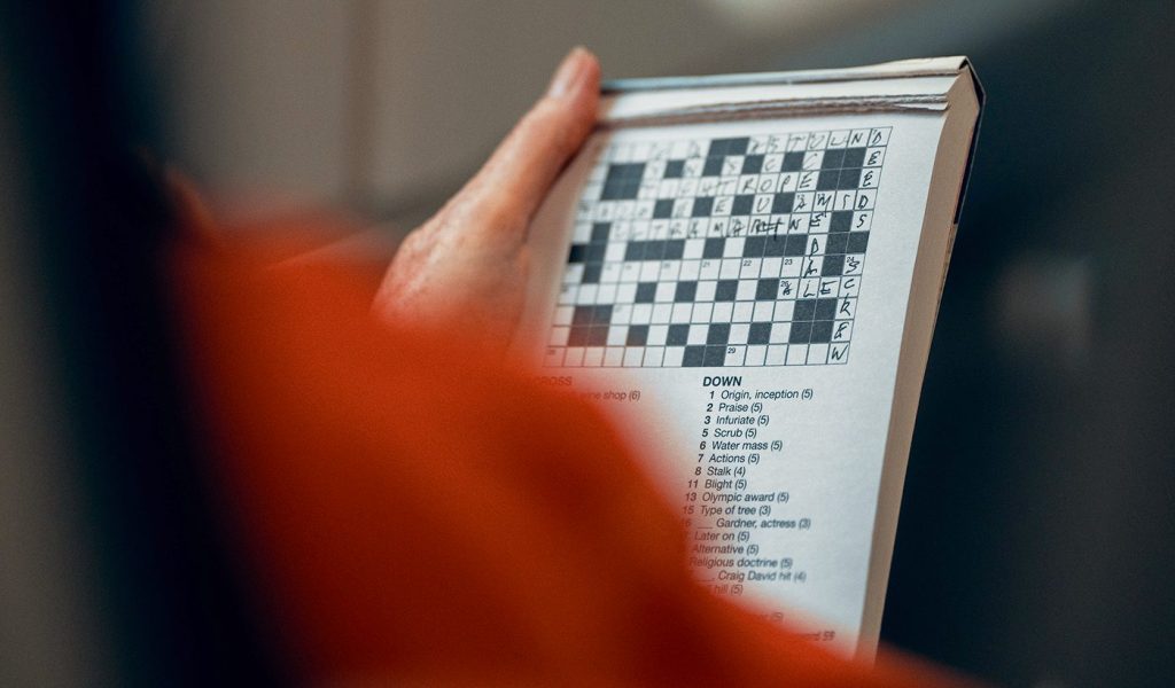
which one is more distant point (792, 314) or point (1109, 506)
point (1109, 506)
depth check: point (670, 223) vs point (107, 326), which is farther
point (670, 223)
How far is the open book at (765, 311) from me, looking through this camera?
561 millimeters
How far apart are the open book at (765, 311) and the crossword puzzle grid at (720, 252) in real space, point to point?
30 millimeters
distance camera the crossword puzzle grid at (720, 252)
580 millimeters
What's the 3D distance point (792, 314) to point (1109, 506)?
283 millimeters
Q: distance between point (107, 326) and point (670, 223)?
262 millimeters
